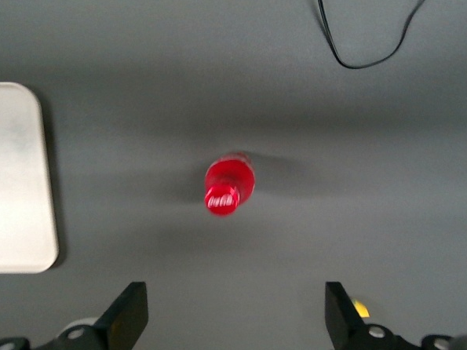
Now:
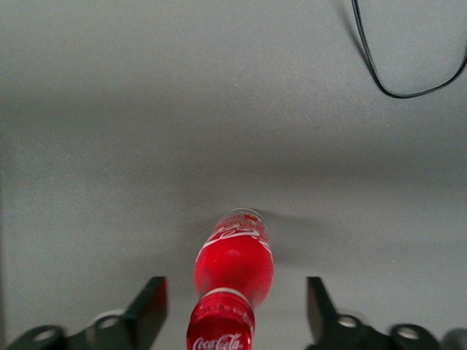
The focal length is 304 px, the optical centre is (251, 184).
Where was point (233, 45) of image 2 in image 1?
[229, 26]
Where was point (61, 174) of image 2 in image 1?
[102, 125]
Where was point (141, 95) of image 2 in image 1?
[160, 65]
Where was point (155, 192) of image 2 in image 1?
[172, 138]
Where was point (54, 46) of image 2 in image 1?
[93, 26]
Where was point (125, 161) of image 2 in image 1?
[150, 115]
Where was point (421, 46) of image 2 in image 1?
[369, 29]
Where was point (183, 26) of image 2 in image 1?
[190, 11]
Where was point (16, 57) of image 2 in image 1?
[65, 35]
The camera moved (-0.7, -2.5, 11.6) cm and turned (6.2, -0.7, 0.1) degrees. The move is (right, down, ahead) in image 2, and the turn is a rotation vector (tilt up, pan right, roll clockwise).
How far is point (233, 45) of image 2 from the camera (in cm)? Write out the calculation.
Match in image 1: (229, 26)
Lens distortion: small
With the camera's turn undone = (229, 26) rotated by (-6.2, 0.7, -0.1) degrees = (233, 66)
Parallax in y = 66 − 45 = 21 px
Pixels from centre = 66 − 184 = -118 px
Depth = (focal length × move down − pixels from centre × move ahead) / parallax = (304 × (-2.5) − (-118) × 11.6) / 21 = (-760 − (-1368.8)) / 21 = 608.8 / 21 = 29.0 cm
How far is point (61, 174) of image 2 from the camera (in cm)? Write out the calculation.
Match in image 1: (102, 125)
Lens distortion: small
With the camera's turn undone = (102, 125) rotated by (-6.2, 0.7, -0.1) degrees = (109, 159)
Parallax in x = 109 − 61 = 48 px
Pixels from centre = 109 − 251 = -142 px
Depth = (focal length × move right − pixels from centre × move ahead) / parallax = (304 × (-0.7) − (-142) × 11.6) / 48 = (-212.8 − (-1647.2)) / 48 = 1434.4 / 48 = 29.9 cm
